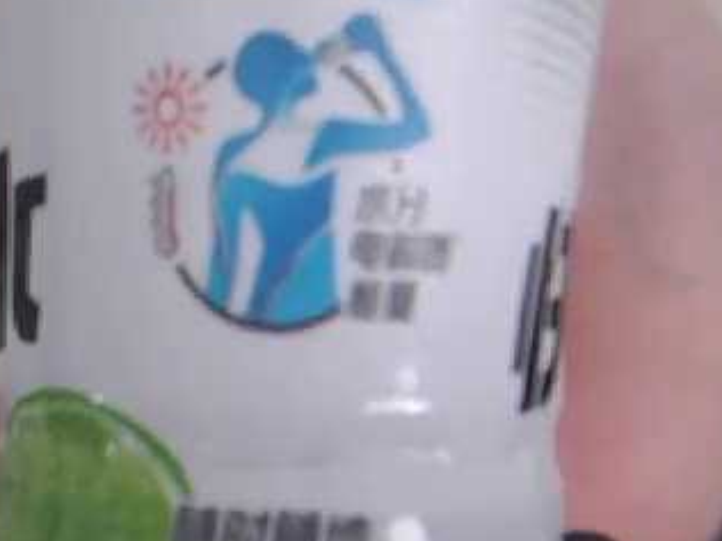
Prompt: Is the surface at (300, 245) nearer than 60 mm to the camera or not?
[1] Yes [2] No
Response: [2]

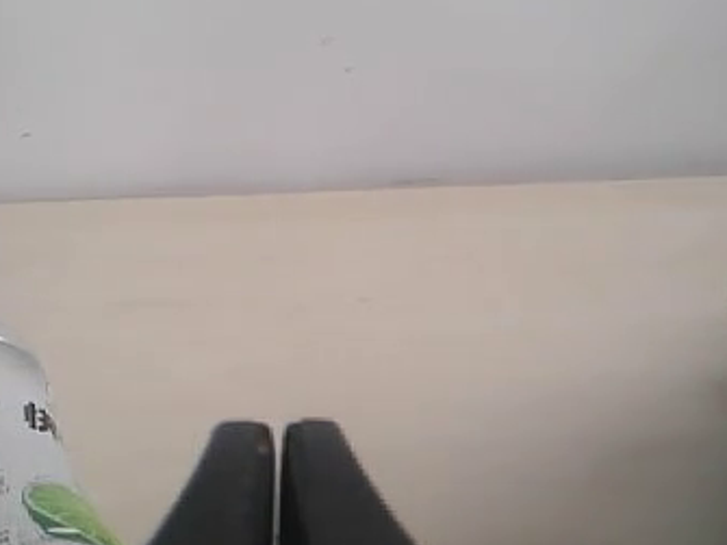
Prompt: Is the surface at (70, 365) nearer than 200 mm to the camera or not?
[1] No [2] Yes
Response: [1]

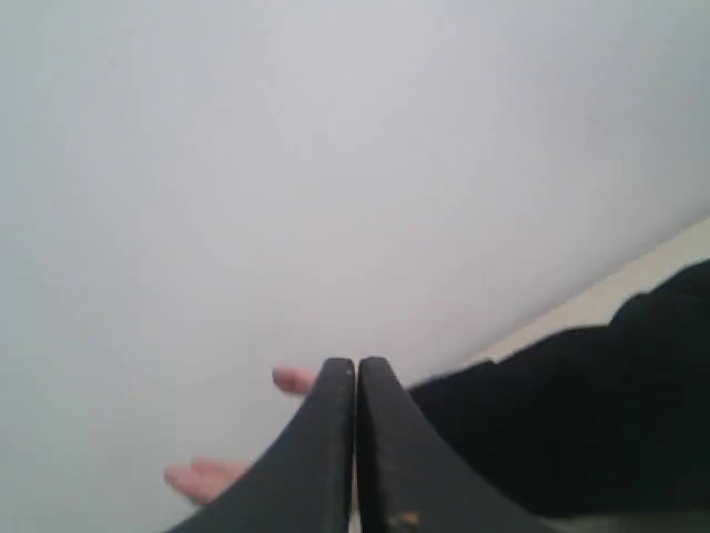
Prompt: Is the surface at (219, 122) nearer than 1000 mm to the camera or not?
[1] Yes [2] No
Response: [1]

